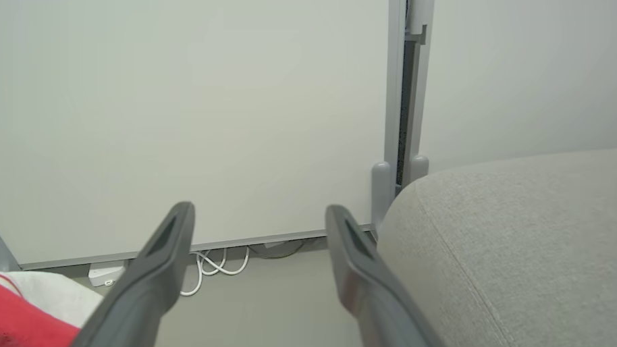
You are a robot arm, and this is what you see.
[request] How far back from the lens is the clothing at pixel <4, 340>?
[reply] 0.139 m or so.
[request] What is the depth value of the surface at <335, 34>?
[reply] Somewhere near 0.608 m.
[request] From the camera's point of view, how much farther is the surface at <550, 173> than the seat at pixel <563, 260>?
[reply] Roughly 0.125 m farther from the camera.
